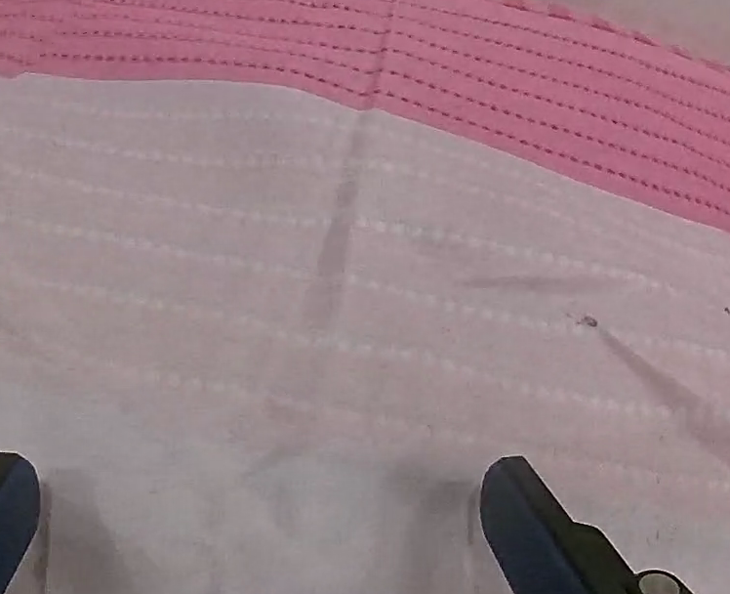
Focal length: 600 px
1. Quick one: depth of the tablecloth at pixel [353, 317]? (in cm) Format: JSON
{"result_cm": 15.7}
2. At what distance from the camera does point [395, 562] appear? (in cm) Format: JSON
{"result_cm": 12.0}
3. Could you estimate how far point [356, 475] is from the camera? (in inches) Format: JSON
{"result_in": 5.1}
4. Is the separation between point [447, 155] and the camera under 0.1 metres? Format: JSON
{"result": false}
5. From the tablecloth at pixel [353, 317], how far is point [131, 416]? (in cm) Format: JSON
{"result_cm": 6.2}
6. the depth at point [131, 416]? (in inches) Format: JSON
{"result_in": 5.1}
